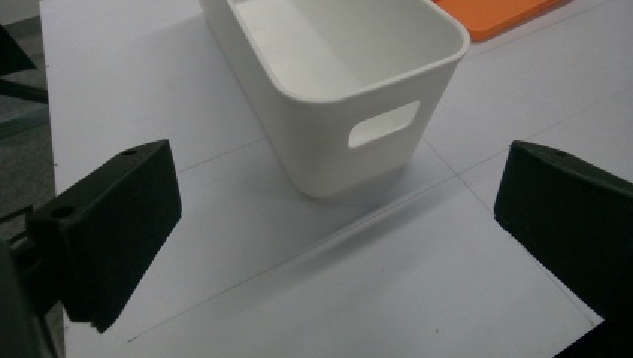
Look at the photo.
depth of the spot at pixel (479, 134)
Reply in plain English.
That's 24.0 cm.
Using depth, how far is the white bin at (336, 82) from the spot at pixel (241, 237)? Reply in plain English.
About 15.0 cm.
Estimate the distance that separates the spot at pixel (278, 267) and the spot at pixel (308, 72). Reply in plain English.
roughly 16.9 cm
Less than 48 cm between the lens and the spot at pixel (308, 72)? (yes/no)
yes
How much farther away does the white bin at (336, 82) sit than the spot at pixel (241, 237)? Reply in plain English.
I'd say 7.0 cm.
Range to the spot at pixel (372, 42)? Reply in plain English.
Its depth is about 22.8 cm.
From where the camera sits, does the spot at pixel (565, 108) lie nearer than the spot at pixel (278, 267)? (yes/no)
no
